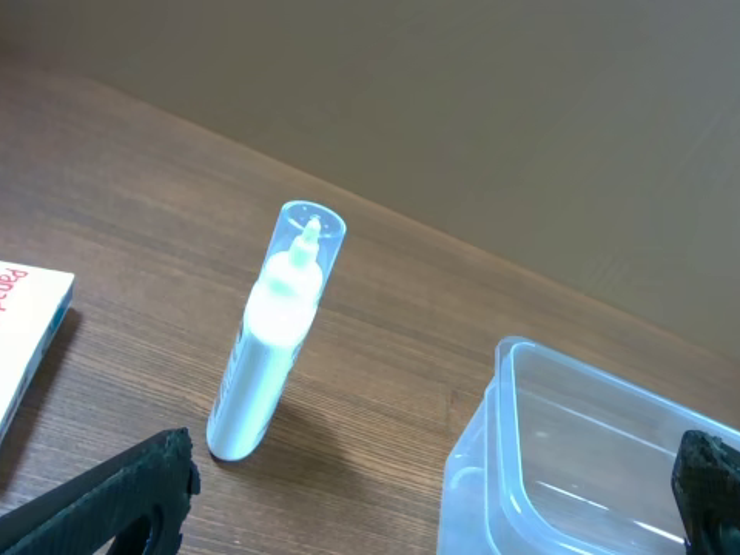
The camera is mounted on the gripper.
<question>gripper close to the bottle: should it move right or left to back off?</question>
<answer>right</answer>
<question>Which direction, right or left, gets the bottle over to the white box near (6,299)?</question>
<answer>left</answer>
<question>Horizontally in the photo, is the path from the bottle to the container near (565,452) to the right or to the left?</question>
<answer>right</answer>
<question>To land on the container near (565,452), should the white box near (6,299) move up or down on screen?</question>
<answer>down</answer>
<question>In the displayed image, does the container near (565,452) lie down or up relative to the bottle?</question>
<answer>down</answer>
